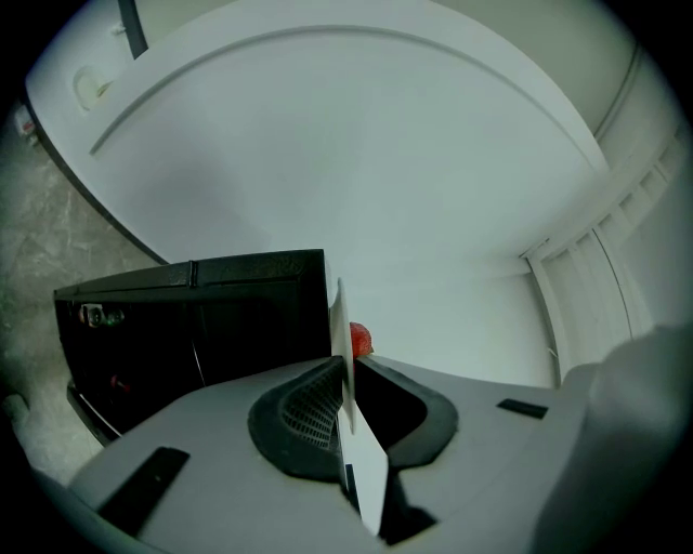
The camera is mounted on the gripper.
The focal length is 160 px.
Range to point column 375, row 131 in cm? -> 32.5 centimetres.
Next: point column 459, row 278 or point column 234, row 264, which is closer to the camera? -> Point column 234, row 264.
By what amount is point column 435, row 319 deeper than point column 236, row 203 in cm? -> 39.3 centimetres.
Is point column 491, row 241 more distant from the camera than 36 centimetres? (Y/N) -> Y.
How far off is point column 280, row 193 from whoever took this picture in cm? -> 46.2 centimetres.
